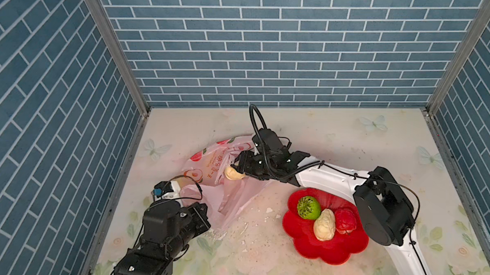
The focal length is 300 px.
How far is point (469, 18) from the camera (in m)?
0.98
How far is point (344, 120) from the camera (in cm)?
122.0
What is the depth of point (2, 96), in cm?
61.8
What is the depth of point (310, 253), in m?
0.82
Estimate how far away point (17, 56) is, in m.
0.65
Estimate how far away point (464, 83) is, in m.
1.07
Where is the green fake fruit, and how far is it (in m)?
(309, 208), 0.878 m
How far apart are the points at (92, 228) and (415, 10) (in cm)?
121.3
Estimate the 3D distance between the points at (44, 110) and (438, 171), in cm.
119.2
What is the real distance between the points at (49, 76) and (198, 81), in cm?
50.1
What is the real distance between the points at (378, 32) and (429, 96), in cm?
40.9
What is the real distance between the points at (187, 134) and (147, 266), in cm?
67.6
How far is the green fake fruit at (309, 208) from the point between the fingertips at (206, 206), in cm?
29.4
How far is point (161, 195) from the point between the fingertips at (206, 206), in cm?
14.5
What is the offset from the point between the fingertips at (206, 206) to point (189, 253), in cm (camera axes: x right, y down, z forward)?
-7.0, 15.6, 8.9
